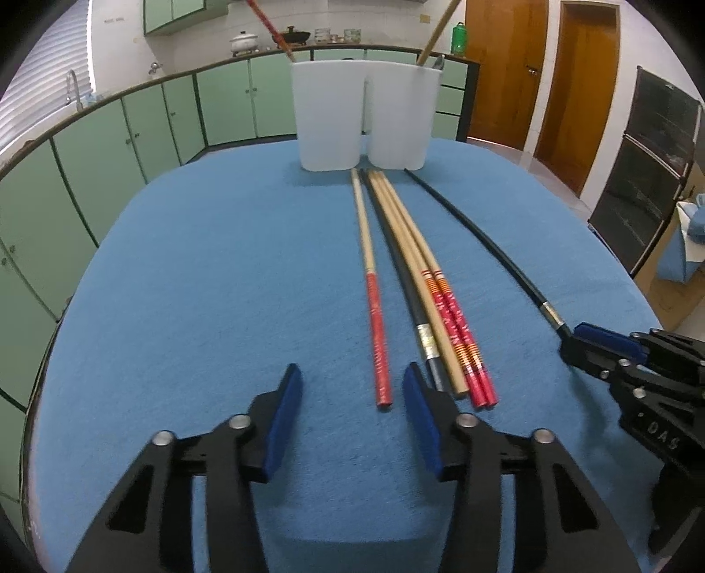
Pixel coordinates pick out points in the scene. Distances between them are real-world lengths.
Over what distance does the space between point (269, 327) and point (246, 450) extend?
0.265 feet

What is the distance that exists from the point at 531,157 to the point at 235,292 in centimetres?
307.4

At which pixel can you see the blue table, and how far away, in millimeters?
(176, 287), 157 millimeters

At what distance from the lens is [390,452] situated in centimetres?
10.1

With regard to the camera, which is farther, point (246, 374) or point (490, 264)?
point (490, 264)

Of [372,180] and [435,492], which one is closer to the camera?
[435,492]

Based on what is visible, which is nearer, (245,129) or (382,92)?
(382,92)

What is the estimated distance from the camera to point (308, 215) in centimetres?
20.8

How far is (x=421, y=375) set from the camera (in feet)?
0.346

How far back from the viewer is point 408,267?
0.167 meters

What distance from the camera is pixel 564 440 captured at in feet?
0.313

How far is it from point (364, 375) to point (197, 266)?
0.138 m

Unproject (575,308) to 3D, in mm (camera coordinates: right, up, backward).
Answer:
(168, -7, -153)

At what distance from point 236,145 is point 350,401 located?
7.737ft

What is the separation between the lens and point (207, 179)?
265mm

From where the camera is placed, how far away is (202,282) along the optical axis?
6.30 inches

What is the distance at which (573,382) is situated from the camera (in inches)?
4.60

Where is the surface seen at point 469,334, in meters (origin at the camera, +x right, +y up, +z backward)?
(0.062, -0.018, -0.134)
